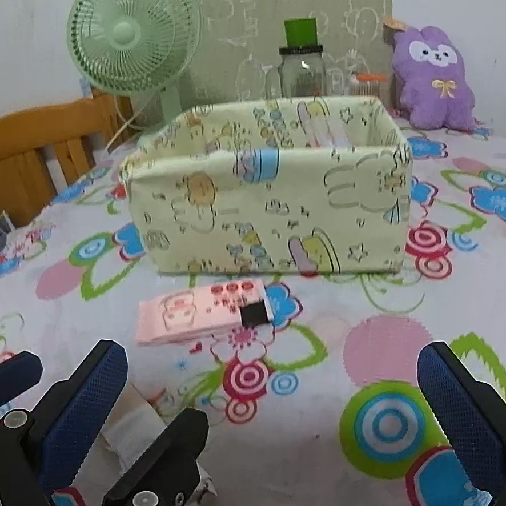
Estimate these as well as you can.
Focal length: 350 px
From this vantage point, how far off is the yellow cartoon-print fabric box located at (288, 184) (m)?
~0.212 m
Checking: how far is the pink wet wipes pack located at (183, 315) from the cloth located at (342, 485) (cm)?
~14.5 cm
